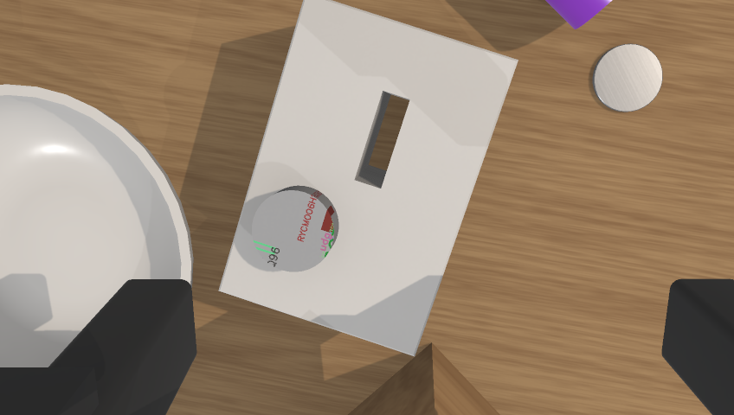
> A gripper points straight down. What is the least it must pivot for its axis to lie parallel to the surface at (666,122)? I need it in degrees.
90°
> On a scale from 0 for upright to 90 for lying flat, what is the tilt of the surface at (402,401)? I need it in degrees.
0°
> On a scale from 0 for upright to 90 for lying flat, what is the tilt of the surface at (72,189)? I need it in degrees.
90°
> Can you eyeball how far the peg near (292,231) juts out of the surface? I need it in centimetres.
1.0 cm
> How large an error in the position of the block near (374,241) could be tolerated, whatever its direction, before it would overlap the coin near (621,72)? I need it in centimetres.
2.9 cm
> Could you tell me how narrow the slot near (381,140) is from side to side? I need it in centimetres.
0.7 cm
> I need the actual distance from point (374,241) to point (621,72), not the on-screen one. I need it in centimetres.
9.5 cm
